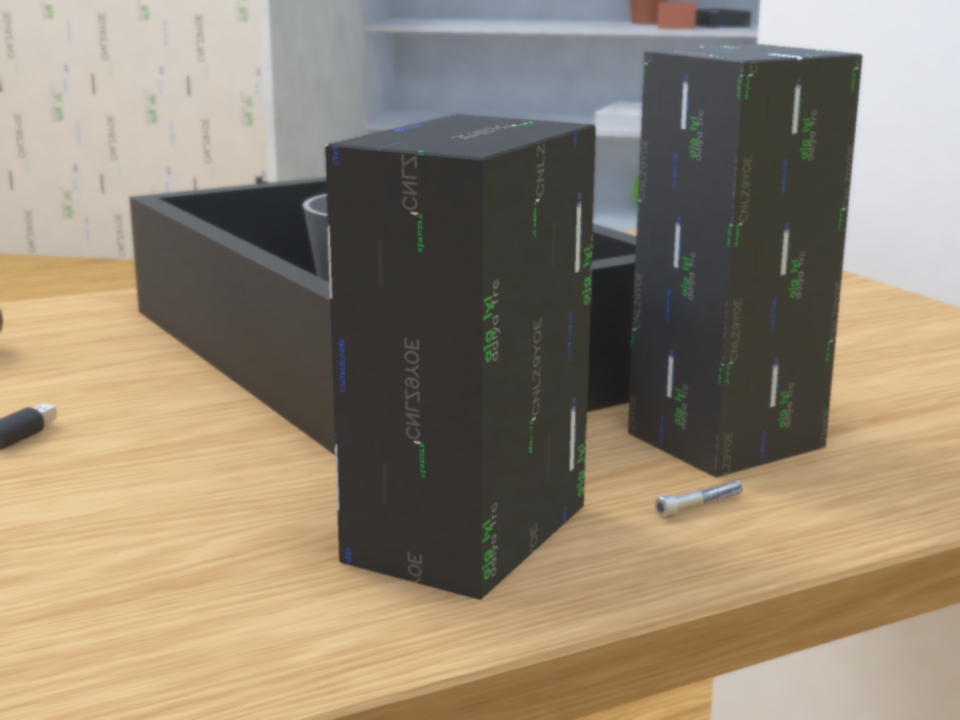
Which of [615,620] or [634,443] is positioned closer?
[615,620]

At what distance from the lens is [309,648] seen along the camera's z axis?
1.426ft

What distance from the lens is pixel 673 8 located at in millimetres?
2183

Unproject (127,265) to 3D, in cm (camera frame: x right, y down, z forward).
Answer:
(-95.6, -25.6, 347.5)

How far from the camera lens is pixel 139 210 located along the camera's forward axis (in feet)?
2.584

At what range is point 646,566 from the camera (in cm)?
49.2

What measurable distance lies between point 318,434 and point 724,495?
0.193 metres

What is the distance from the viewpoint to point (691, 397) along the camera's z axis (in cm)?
57.8

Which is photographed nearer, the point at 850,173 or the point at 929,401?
the point at 850,173

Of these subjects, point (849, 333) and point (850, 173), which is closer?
point (850, 173)

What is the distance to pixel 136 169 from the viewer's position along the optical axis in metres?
3.458

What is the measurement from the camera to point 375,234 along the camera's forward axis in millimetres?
443

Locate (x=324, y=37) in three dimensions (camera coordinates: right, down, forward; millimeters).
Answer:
(-255, -529, 2101)

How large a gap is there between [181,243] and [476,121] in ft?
0.948

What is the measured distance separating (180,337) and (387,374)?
33.6 cm

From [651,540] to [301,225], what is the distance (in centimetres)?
42.2

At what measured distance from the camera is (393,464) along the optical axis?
0.467m
